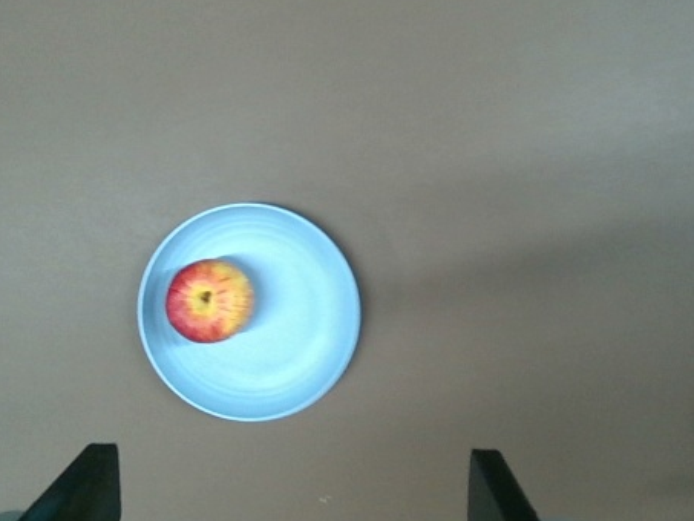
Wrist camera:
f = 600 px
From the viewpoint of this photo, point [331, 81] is 54 cm away.
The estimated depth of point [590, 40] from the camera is 54 cm.
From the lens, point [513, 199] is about 55 cm away.
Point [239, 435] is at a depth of 57 cm.
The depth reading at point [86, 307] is 55 cm.
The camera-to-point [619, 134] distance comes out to 55 cm.
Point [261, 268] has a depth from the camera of 55 cm.
